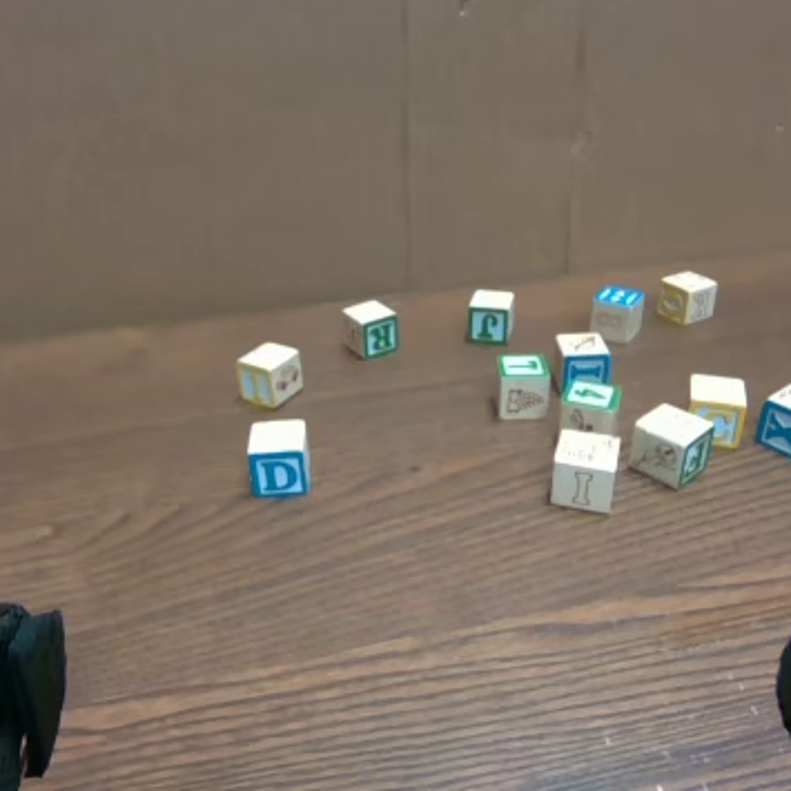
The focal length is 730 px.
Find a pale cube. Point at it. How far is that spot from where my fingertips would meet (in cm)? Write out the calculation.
Where the fingertips would meet: pixel (387, 648), depth ≈ 9.5 cm
Pale cube: pixel (587, 453), depth ≈ 36.9 cm
Ahead = object depth − fingertip depth = 36.9 − 9.5 = 27.4 cm
Right of the fingertips ≈ 9.9 cm
Down from the fingertips ≈ -0.3 cm
Straight-line distance = √(ahead² + right² + down²) = √(27.4² + 9.9² + (-0.3)²) = 29.1 cm
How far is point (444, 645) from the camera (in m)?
0.304
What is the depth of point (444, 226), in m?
0.611
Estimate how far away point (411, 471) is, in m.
0.412
